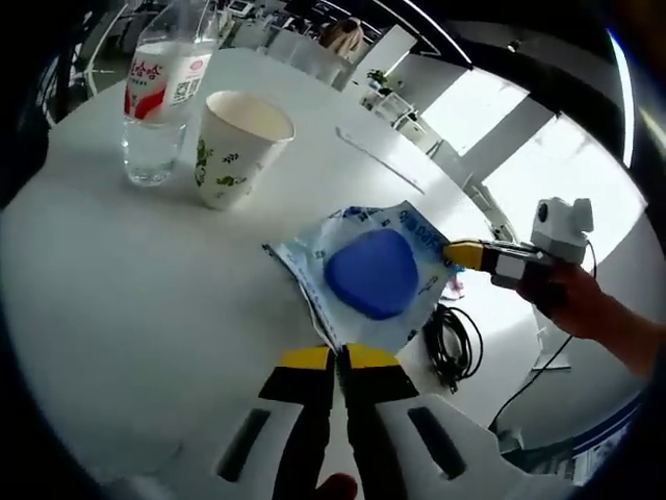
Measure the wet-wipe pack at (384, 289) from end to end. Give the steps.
True span ≈ 13.8 cm
Edges: (336, 212), (412, 333)
Span in the image = √((412 − 336)² + (333 − 212)²) = 143 px
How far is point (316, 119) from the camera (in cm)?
40.7
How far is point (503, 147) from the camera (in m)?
2.174
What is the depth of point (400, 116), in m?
2.837
